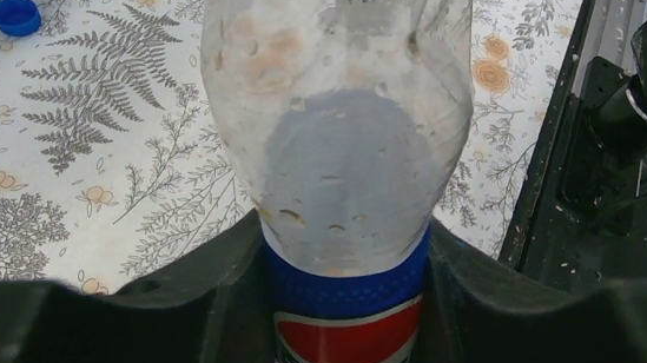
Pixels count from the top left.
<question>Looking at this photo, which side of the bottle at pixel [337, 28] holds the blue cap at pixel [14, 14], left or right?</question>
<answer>Left.</answer>
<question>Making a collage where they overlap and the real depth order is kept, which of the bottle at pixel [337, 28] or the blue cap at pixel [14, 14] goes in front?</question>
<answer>The bottle.</answer>
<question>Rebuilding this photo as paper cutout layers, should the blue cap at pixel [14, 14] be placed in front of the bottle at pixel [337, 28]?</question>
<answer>No.</answer>
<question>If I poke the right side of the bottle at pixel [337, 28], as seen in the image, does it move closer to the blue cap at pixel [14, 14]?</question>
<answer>Yes.</answer>
